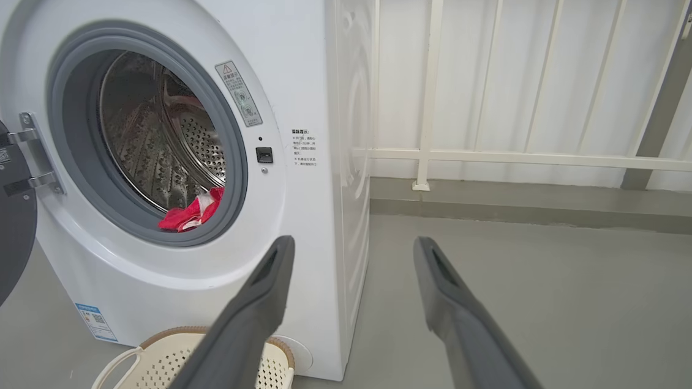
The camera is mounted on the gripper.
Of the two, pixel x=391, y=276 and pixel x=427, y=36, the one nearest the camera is pixel x=391, y=276.
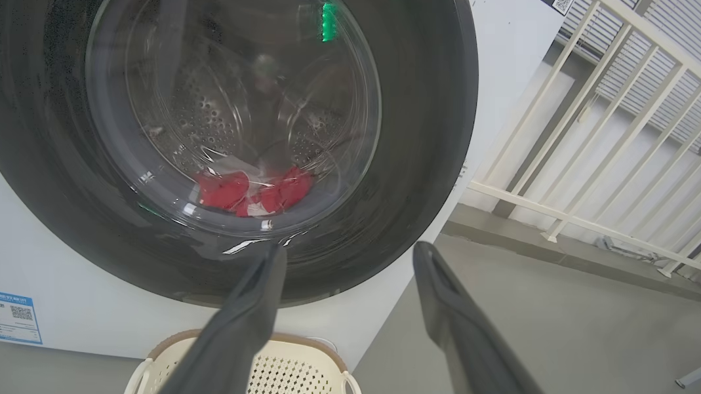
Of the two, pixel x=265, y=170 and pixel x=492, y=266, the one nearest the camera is pixel x=265, y=170.
